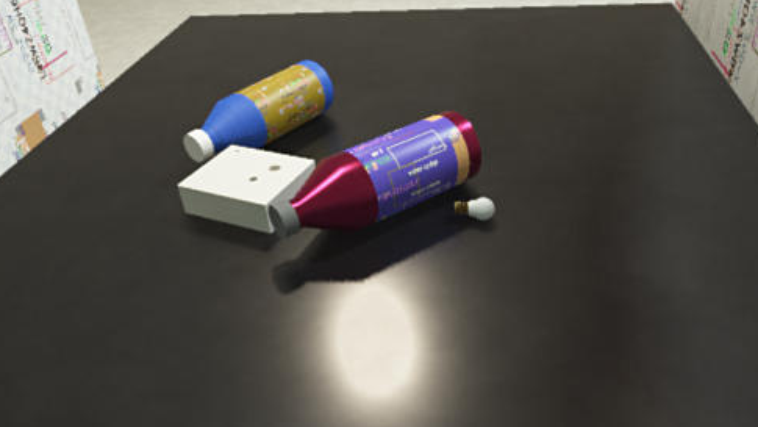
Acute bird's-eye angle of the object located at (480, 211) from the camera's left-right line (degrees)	11
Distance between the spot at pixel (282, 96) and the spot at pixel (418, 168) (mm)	220
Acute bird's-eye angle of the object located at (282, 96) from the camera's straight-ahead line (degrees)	41
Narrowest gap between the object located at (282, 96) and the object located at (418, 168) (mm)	133
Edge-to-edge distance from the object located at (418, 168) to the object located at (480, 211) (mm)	20
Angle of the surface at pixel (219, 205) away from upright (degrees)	0
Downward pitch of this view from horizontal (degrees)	33
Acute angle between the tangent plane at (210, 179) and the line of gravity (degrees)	90
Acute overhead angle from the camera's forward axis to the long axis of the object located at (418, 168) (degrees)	58
